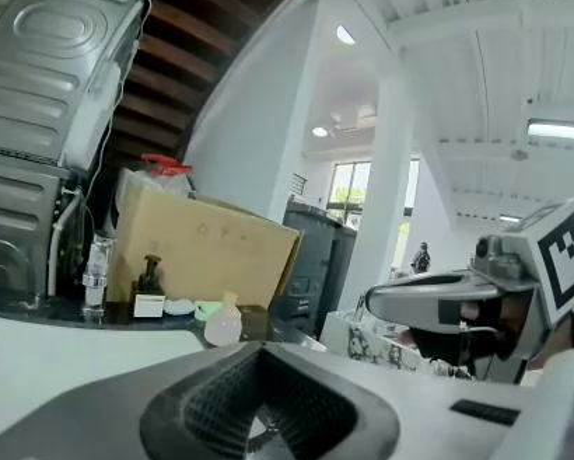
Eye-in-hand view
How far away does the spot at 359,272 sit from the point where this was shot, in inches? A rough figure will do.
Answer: 58 inches
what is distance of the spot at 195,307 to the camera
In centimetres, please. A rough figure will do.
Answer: 50 centimetres
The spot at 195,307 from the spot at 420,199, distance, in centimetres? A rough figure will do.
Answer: 619 centimetres
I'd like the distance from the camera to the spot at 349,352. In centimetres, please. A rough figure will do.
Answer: 86 centimetres
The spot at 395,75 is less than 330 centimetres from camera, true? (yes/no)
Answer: Yes
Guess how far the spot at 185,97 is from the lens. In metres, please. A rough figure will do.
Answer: 1.57 metres
